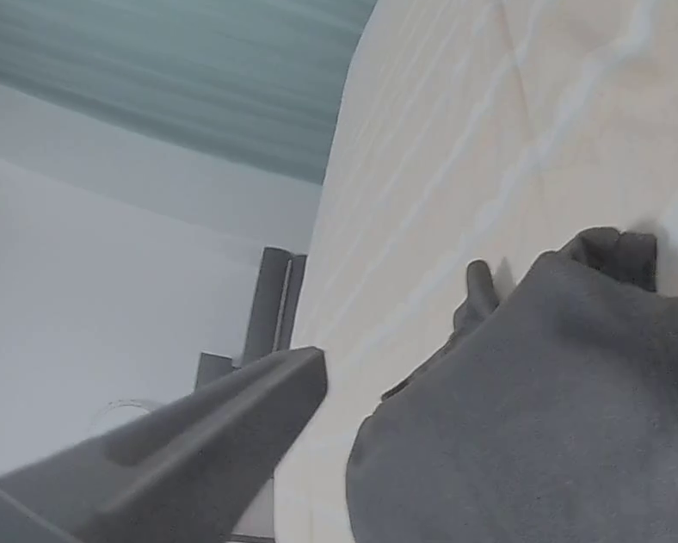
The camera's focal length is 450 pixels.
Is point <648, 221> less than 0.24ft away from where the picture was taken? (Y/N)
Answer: N.
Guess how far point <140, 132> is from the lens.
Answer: It's 8.7ft away.
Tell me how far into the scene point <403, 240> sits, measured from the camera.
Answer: Maybe 1.2ft.
